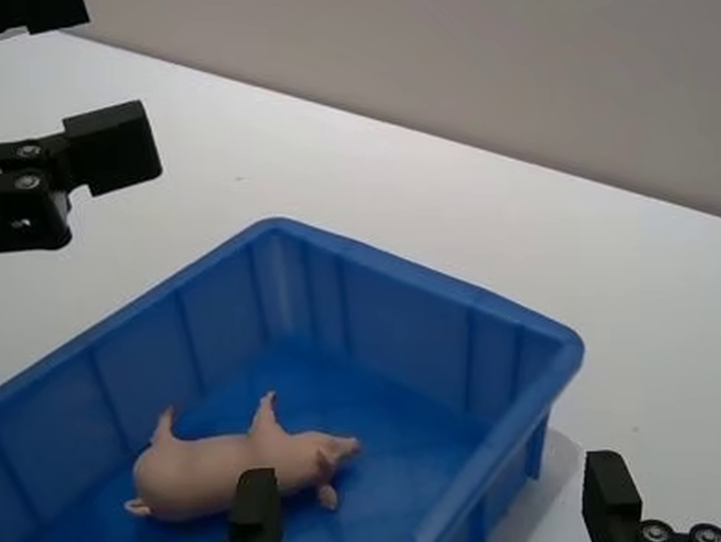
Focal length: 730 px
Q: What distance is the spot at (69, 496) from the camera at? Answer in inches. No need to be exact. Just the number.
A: 13
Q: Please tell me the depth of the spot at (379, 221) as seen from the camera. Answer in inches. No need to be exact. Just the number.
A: 20
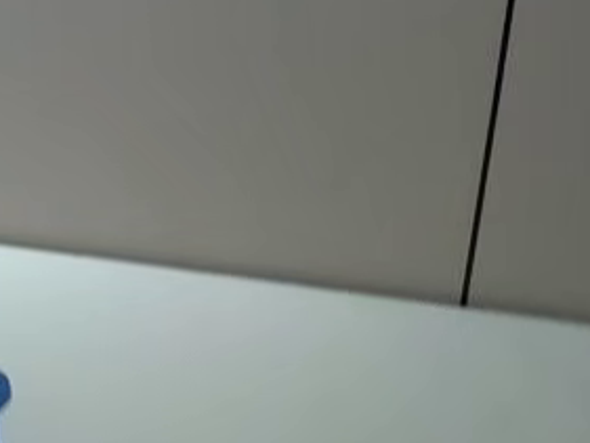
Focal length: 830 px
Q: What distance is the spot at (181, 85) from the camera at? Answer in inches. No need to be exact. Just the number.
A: 22
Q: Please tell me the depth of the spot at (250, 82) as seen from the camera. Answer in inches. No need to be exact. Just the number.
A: 22
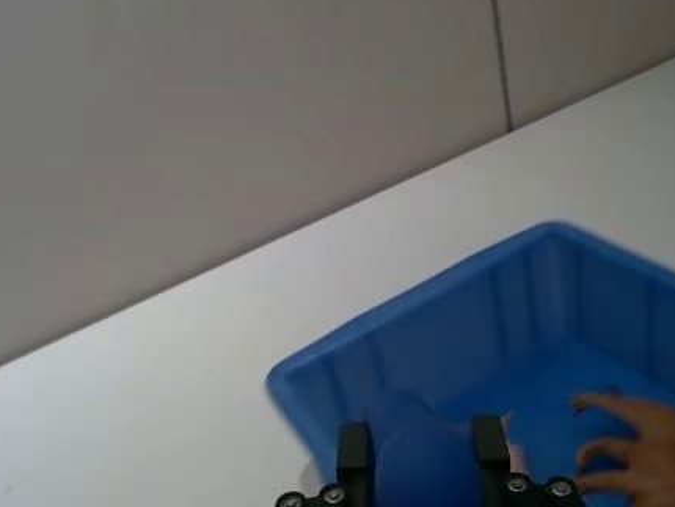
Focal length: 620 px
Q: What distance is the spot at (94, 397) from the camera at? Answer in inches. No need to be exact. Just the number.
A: 16
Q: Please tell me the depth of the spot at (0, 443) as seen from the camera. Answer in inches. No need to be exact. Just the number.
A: 15
